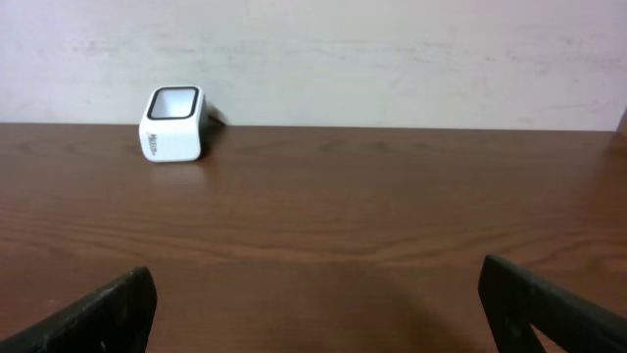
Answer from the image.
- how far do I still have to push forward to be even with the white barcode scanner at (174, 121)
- 0.386 metres
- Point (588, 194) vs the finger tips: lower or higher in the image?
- Higher
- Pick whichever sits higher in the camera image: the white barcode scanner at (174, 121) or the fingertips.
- The white barcode scanner at (174, 121)
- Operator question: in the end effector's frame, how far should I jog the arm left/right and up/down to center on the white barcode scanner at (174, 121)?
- Left by 0.203 metres, down by 0.050 metres
